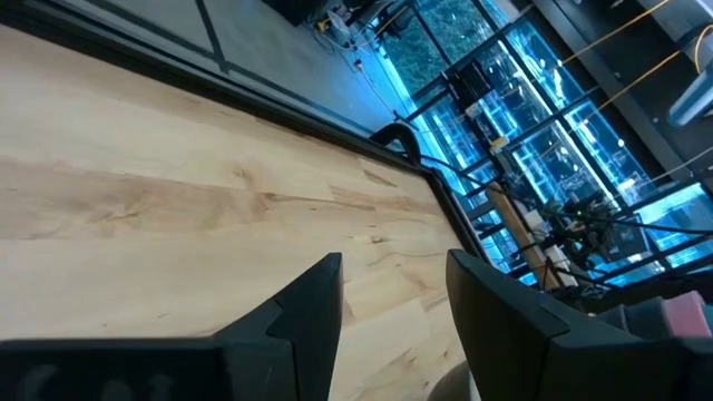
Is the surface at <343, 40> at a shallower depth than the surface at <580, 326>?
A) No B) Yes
A)
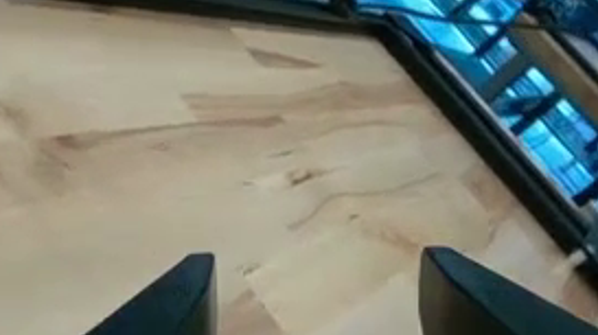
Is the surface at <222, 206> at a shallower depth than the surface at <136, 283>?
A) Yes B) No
B)
